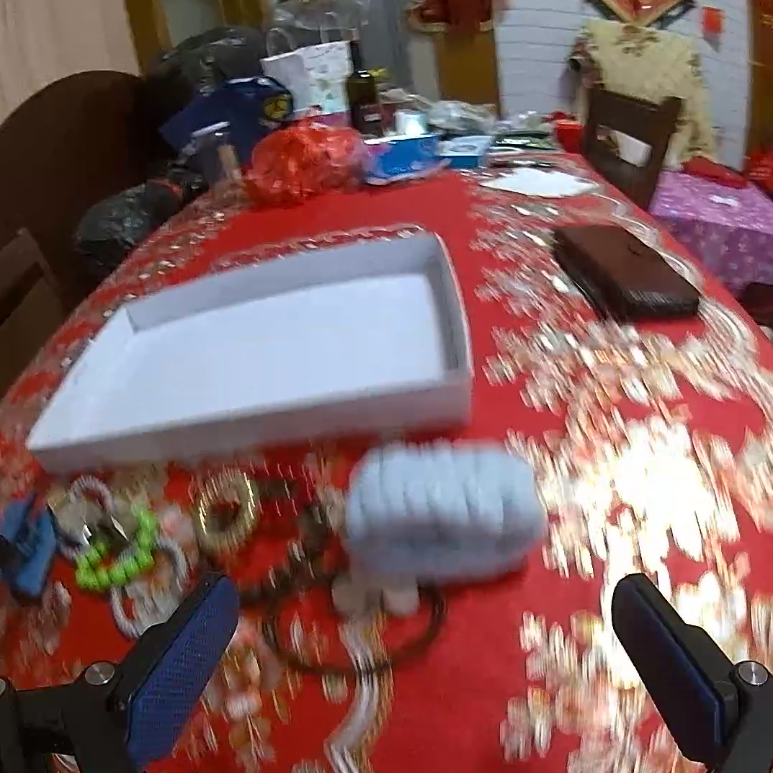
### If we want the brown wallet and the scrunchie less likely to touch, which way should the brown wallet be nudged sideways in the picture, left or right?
right

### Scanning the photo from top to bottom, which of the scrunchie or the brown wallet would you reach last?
the scrunchie

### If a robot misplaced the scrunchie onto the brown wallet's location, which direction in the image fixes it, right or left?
left

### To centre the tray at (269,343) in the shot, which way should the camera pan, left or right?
left

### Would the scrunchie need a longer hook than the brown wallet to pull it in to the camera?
no

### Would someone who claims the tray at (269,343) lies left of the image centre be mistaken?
no

